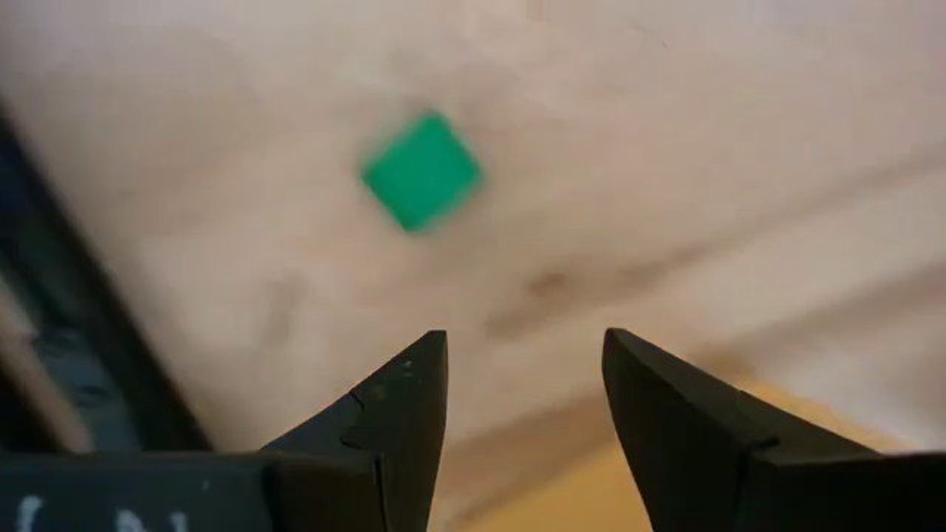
For the small green block at column 422, row 176, the width is 1.4 inches.
Along the camera's viewing axis, the small green block at column 422, row 176 is 6.8 inches out.
